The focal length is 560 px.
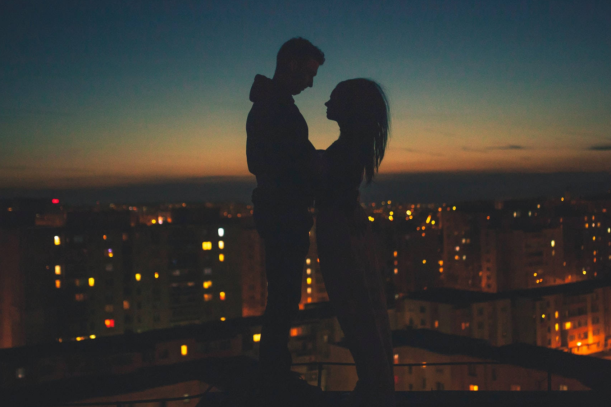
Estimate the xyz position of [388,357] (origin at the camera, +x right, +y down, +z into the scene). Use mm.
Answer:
(413, 763, 2776)

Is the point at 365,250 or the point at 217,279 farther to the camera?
the point at 217,279

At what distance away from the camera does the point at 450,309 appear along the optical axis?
21.4m

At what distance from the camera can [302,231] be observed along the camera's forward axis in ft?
9.15

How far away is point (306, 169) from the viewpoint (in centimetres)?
269

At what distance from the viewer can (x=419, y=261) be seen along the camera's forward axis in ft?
131

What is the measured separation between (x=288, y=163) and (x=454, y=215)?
40187 mm

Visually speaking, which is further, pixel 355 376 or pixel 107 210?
pixel 107 210

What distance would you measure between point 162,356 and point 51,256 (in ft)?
41.4

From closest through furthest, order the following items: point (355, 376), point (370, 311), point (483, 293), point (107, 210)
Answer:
point (370, 311)
point (355, 376)
point (483, 293)
point (107, 210)

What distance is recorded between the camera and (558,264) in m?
38.5

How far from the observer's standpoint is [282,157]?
2695mm

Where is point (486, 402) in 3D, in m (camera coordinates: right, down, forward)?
(1.01, 1.11, 3.12)

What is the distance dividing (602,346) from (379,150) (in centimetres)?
2768

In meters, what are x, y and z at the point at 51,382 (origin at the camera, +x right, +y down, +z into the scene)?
(-5.08, 3.57, 11.30)

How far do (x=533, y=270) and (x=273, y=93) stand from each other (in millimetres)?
38221

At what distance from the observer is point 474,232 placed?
129 ft

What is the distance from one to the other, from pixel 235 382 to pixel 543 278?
38064 mm

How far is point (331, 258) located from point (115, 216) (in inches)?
1092

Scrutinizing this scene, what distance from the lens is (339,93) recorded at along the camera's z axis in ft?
9.05

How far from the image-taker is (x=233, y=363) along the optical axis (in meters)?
7.87

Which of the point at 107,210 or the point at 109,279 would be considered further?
the point at 107,210

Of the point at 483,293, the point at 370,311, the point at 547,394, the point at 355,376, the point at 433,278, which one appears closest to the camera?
the point at 370,311
